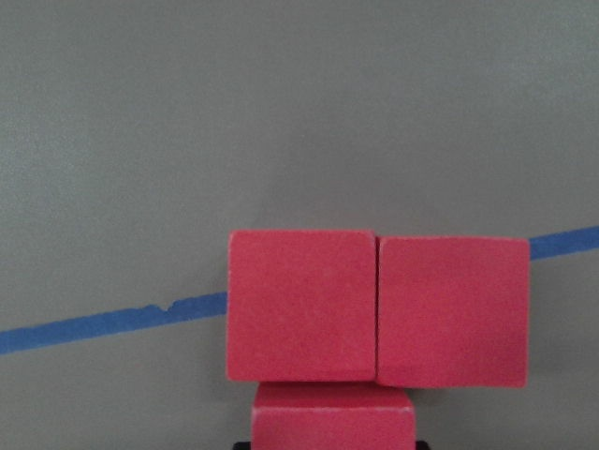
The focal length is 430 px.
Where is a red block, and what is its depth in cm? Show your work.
Pixel: (296, 416)
Edge pixels: (252, 416), (414, 416)
Apparent size = 414 - 252 = 162 px
Real size ~ 5.2 cm
Depth = focal length * real size / apparent size = 430 * 5.2 / 162 = 13.8 cm
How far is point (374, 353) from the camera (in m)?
0.14
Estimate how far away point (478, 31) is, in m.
0.20
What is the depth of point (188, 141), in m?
0.20
